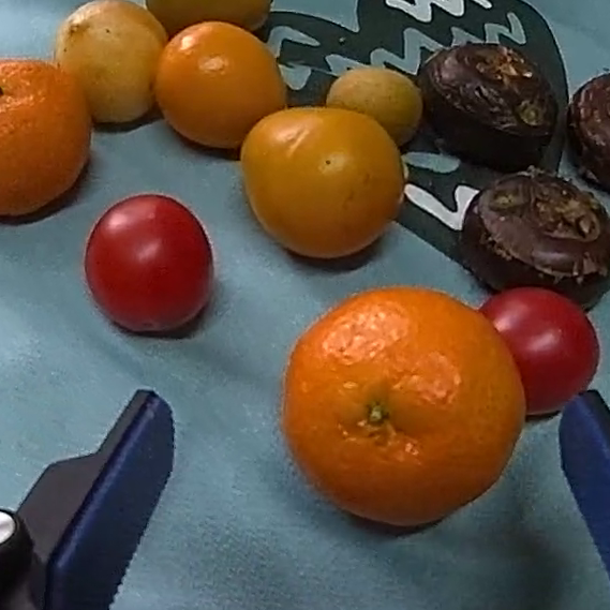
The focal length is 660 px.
After a top-bottom mirror of this image, would the red tomato at (147, 254) sit in the left or right half?
Answer:
left
In a left-right flipped copy of this picture, which side would the big orange at (403, 399) be on relative to the red tomato at (147, 254), left or right?
Answer:
left
With the origin at the big orange at (403, 399) and x increasing to the left in the image, is the yellow fruit at (110, 41)'s x coordinate negative or positive?
Answer:
positive
If fog creeps into the image from the bottom edge, which of the red tomato at (147, 254) or the yellow fruit at (110, 41) is swallowed first?
Answer:
the red tomato
